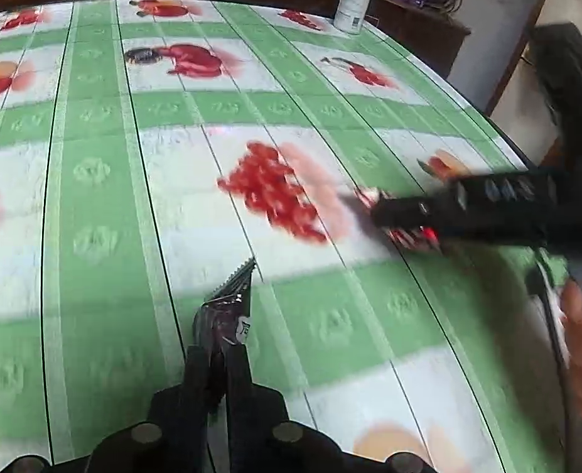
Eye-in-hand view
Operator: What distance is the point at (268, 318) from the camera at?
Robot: around 178 millimetres
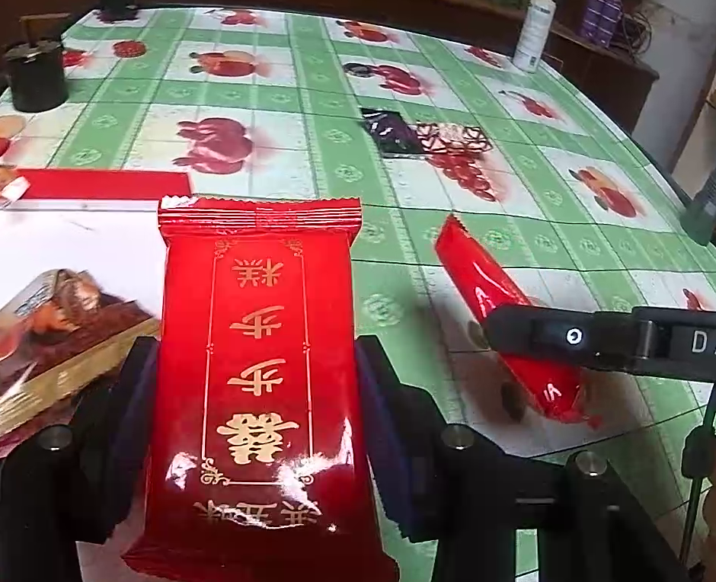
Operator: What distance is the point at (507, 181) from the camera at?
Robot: around 407 millimetres
